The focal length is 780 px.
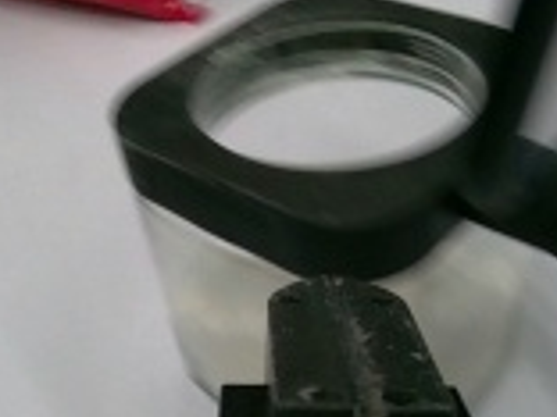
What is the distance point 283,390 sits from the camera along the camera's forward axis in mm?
80

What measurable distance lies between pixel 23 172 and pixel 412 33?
0.569 feet

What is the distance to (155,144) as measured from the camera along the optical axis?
5.75 inches

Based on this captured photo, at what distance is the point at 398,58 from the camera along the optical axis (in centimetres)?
17.7

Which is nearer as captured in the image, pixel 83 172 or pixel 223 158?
pixel 223 158

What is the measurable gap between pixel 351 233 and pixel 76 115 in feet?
0.710

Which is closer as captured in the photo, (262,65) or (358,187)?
(358,187)

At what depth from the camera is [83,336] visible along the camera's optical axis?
0.221 metres

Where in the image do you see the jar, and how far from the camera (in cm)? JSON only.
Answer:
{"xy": [337, 190], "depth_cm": 12.8}

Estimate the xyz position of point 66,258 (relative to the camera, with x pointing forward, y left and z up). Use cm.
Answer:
(24.9, 6.9, -1.6)

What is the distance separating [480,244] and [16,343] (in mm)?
145

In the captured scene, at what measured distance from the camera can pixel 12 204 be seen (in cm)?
27.6

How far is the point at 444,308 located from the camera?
148 millimetres

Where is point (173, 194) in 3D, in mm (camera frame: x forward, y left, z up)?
(149, 20, 2)

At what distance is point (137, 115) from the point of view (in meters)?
0.154

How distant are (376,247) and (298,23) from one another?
0.231 ft

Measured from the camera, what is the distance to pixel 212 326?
17.2 centimetres

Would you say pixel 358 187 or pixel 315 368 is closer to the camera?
pixel 315 368
